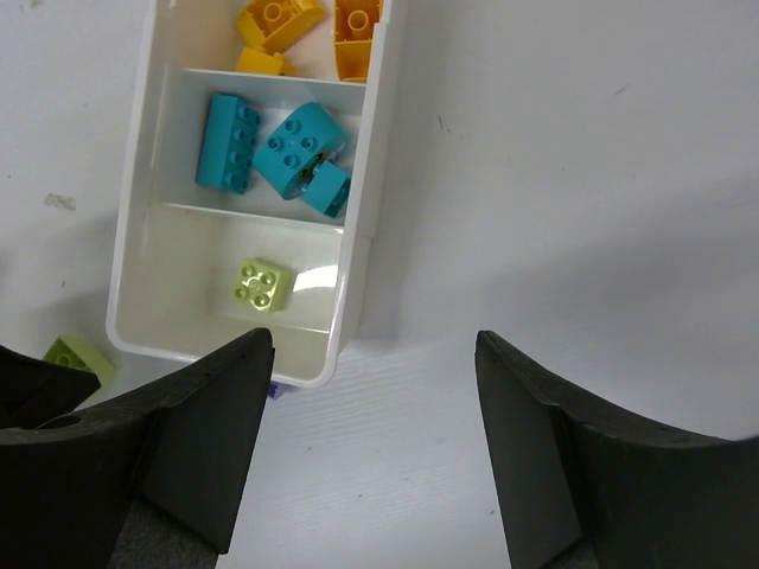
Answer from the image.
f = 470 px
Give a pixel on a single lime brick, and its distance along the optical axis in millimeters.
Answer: (262, 286), 335 millimeters
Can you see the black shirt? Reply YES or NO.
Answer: NO
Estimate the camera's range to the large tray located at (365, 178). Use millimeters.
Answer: 254
